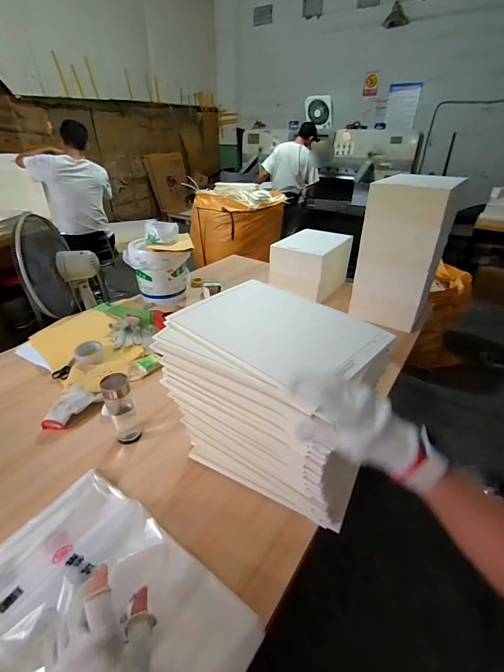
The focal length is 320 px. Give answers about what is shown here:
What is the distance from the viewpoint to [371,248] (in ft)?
3.973

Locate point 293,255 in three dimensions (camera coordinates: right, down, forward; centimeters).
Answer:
(18.1, -35.4, 142.7)

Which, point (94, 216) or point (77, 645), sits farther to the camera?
point (94, 216)

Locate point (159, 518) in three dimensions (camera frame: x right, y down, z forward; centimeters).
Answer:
(-19.3, 37.9, 67.2)

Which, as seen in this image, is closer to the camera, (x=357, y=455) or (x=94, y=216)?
(x=357, y=455)

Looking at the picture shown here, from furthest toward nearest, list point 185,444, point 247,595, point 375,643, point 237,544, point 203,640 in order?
point 375,643
point 185,444
point 237,544
point 247,595
point 203,640

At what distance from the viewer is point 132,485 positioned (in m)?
0.744

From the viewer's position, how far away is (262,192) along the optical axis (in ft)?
8.055

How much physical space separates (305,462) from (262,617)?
0.881ft

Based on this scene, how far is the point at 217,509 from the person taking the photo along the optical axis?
69.1cm

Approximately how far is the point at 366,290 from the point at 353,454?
1.007 m

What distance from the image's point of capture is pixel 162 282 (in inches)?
56.14

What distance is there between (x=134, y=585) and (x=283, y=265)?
4.082 ft

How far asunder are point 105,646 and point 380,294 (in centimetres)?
122.2

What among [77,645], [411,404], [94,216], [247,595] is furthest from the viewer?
[94,216]

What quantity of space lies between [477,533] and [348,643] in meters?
1.185

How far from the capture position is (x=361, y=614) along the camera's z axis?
1.161 metres

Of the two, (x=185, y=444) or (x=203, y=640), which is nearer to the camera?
(x=203, y=640)

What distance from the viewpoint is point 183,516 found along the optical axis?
26.74 inches

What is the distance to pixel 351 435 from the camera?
0.365 metres

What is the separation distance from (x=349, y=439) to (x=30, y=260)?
148.9cm

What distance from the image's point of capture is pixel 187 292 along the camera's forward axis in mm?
1595

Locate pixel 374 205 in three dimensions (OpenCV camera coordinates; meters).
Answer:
(0.435, -0.464, 1.150)
